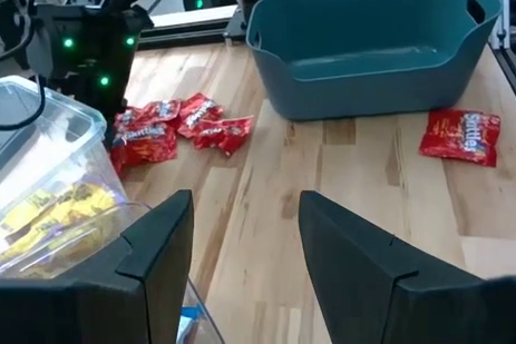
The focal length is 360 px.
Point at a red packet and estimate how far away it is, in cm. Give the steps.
Position in the image: (201, 109)
Edge pixels: (180, 124), (214, 101)
Span in pixels = sqrt((214 - 180)^2 + (124 - 101)^2) = 41 px
Real span ≈ 6.3 cm
Distance from the camera = focal length * real span / span in pixels = 360 * 6.3 / 41 = 55.3 cm
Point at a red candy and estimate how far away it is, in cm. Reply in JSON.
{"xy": [461, 136], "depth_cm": 40.1}
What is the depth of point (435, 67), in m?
0.39
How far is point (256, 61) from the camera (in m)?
0.45
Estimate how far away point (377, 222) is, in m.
0.36
